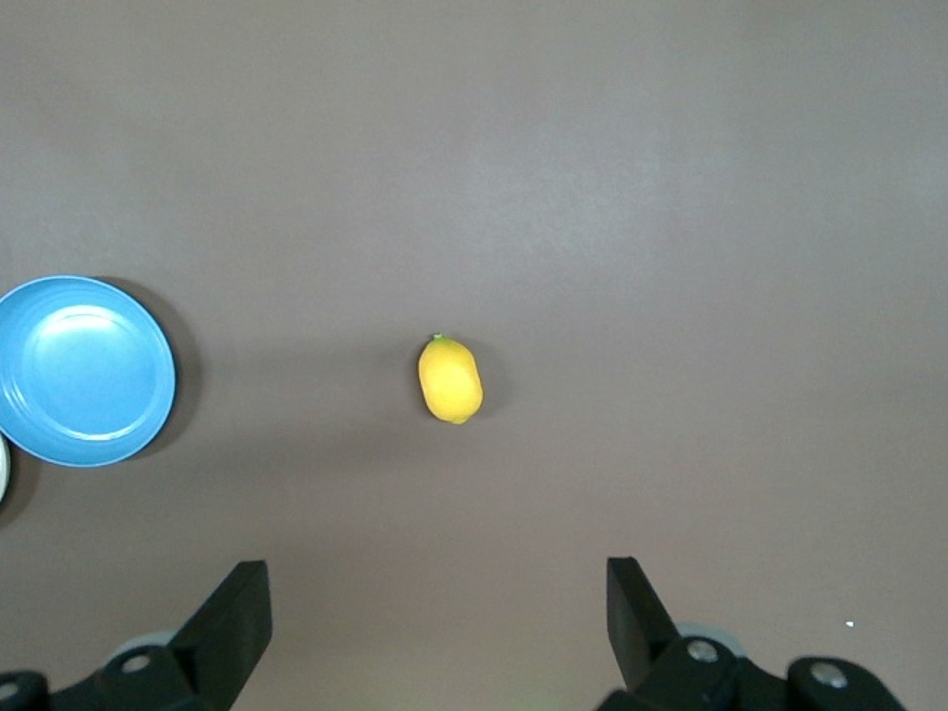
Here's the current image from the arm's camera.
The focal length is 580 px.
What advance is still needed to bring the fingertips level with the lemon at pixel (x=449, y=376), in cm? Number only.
39
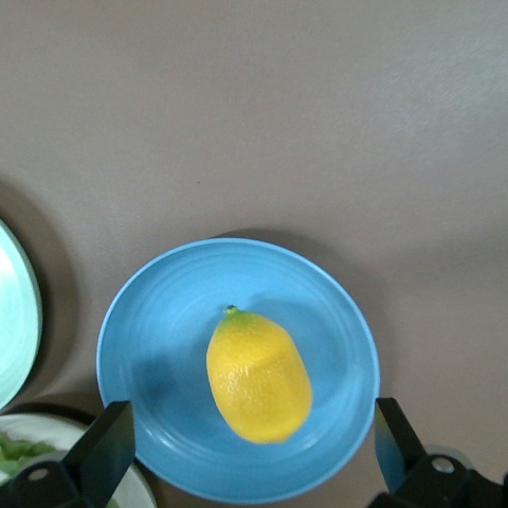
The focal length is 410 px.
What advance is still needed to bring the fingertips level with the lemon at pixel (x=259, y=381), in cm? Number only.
7
